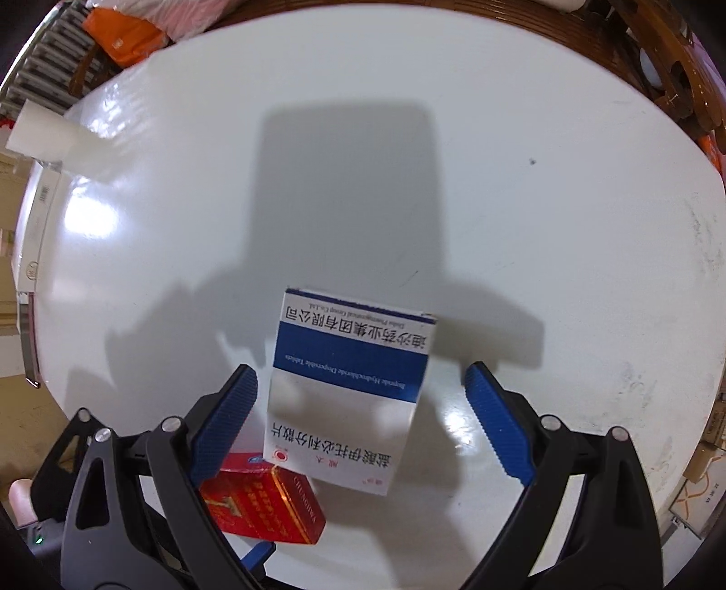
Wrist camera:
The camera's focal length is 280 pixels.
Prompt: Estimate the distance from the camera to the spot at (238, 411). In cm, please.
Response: 9.5 cm

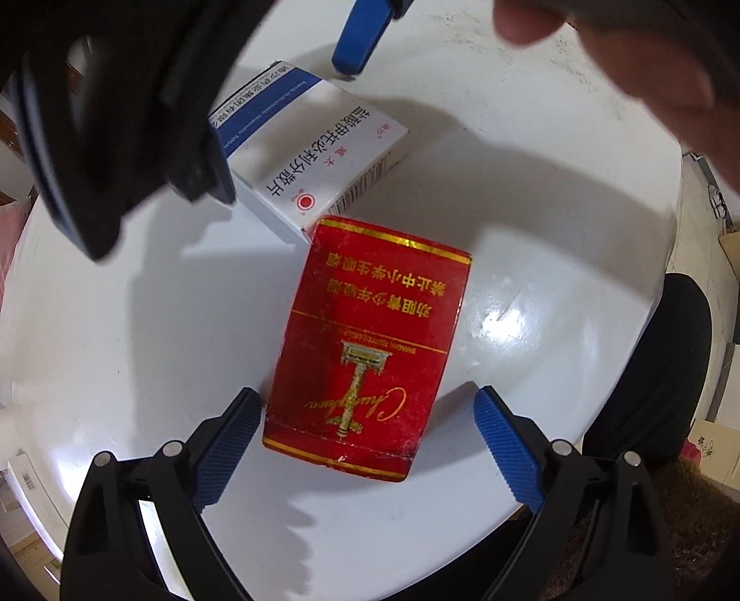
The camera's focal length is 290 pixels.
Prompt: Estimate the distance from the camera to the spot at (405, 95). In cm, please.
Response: 11.6 cm

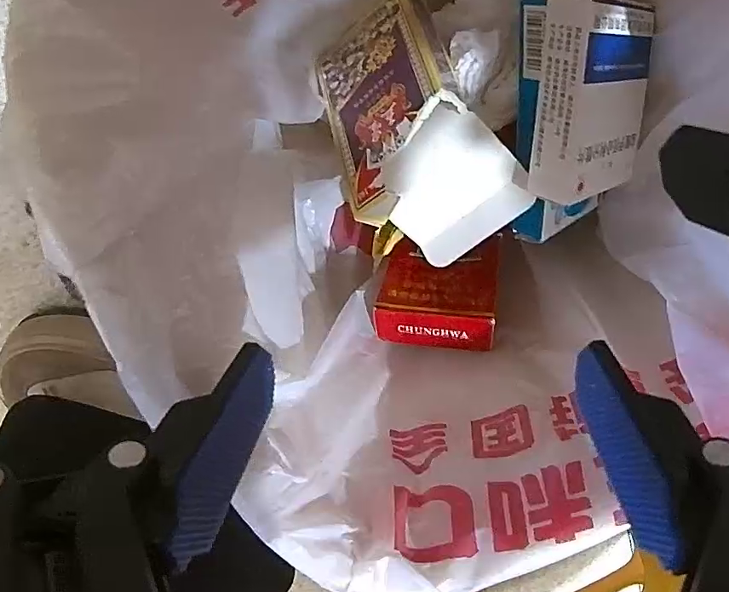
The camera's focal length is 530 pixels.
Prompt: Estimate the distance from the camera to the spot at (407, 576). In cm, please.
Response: 15.5 cm

